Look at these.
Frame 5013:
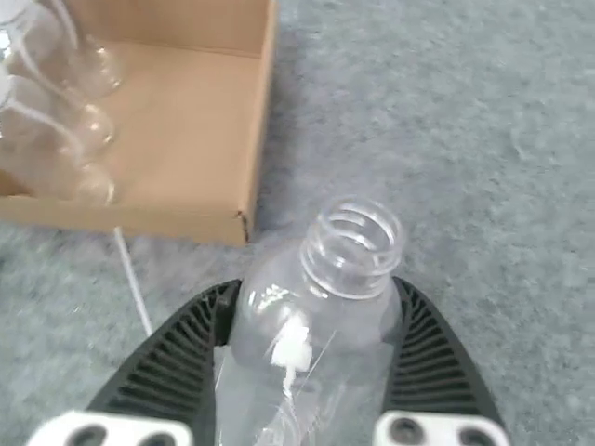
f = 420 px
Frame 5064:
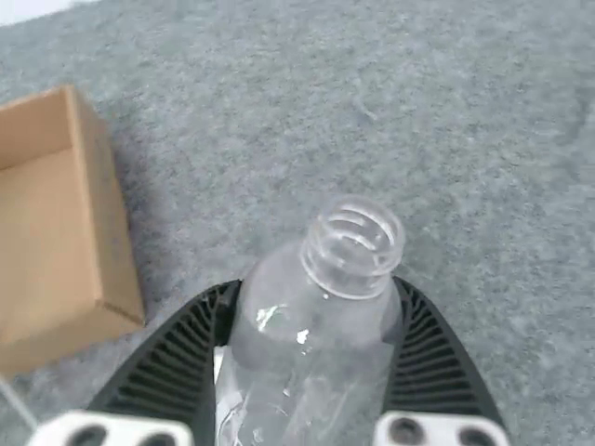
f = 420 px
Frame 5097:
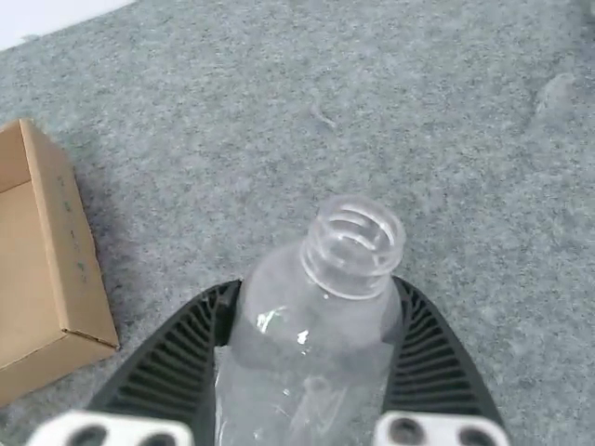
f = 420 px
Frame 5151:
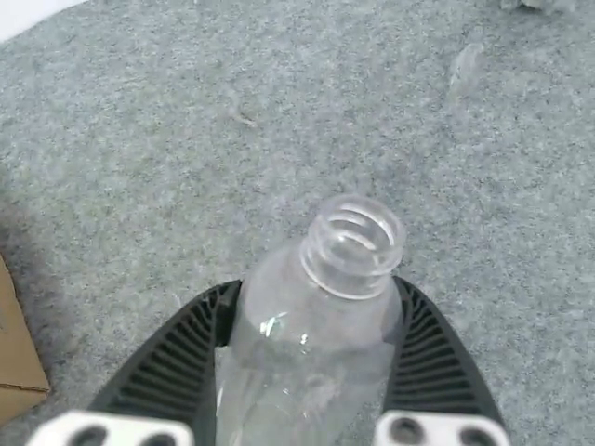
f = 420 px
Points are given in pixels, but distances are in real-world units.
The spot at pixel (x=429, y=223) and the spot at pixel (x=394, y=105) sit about 3.9 inches from each other.
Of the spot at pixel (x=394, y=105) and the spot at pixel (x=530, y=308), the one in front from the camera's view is the spot at pixel (x=530, y=308).
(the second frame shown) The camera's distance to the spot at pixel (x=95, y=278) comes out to 8.7 inches.
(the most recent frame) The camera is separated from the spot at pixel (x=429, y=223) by 10.4 inches.
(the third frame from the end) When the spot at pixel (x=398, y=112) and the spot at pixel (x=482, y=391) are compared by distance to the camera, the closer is the spot at pixel (x=482, y=391).
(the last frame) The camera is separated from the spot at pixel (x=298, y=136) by 12.0 inches.
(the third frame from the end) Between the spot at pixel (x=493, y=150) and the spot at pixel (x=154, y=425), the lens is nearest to the spot at pixel (x=154, y=425).
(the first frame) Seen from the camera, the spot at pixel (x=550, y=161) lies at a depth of 12.7 inches.
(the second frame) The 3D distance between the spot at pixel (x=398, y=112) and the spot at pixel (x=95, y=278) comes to 9.2 inches.
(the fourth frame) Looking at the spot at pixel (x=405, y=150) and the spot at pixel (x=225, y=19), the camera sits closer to the spot at pixel (x=405, y=150).
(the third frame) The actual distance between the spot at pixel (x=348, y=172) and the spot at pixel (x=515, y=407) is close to 6.9 inches.
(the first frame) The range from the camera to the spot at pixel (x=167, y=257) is 10.5 inches.
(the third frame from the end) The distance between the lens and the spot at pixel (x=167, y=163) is 12.5 inches.
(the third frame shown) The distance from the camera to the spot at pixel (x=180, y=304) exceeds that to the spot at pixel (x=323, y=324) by 6.3 inches.
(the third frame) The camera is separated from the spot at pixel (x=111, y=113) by 13.9 inches.
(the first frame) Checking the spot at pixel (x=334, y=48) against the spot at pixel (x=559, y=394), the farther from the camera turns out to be the spot at pixel (x=334, y=48).
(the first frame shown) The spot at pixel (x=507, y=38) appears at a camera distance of 14.7 inches.
